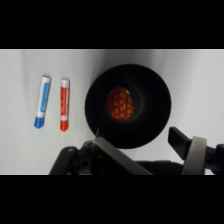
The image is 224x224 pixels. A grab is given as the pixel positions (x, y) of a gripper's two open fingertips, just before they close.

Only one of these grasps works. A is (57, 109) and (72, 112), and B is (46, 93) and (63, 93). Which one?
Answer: A

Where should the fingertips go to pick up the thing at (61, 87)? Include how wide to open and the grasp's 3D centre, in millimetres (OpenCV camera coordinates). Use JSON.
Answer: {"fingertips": [[56, 105], [73, 107]], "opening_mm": 39, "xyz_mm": [-110, -17, 284]}

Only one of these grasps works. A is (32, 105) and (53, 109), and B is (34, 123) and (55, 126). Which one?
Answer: A

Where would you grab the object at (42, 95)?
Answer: [[34, 100], [52, 105]]

